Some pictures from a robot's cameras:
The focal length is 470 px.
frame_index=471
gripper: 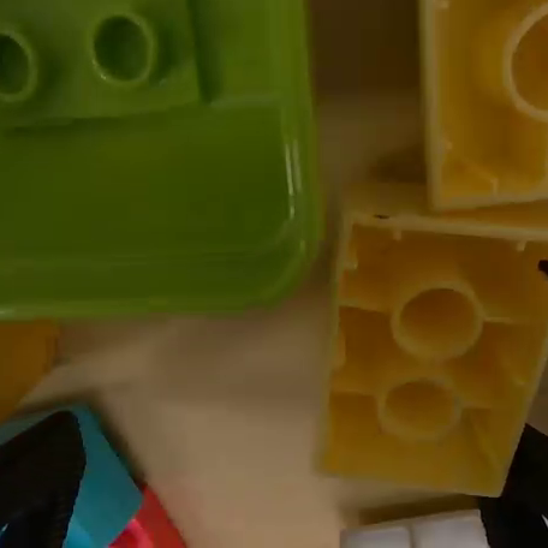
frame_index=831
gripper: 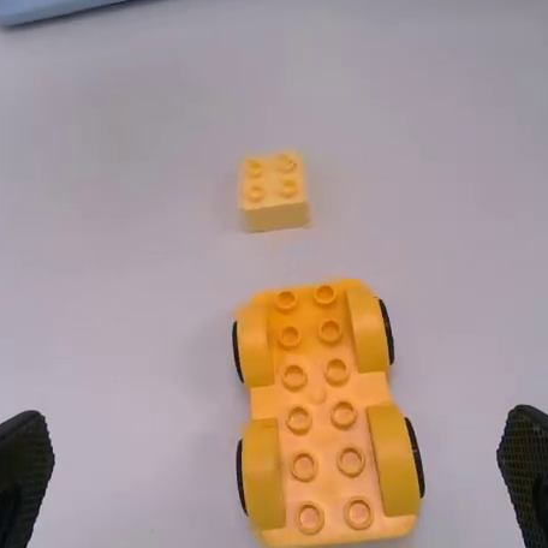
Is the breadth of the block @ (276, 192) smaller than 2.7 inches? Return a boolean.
true
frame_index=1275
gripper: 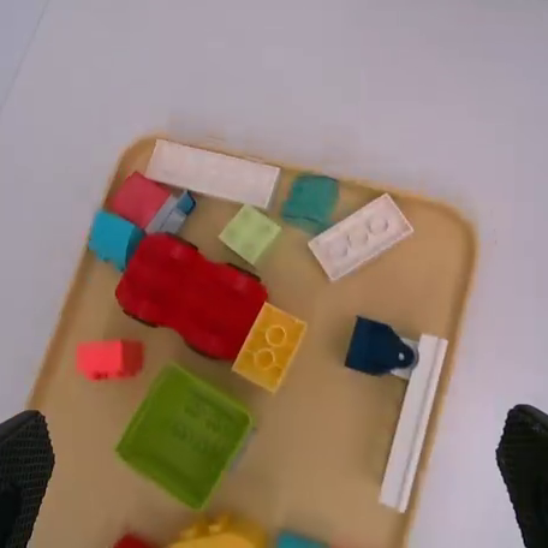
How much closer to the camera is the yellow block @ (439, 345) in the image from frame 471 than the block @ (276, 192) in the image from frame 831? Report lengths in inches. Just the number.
6.3
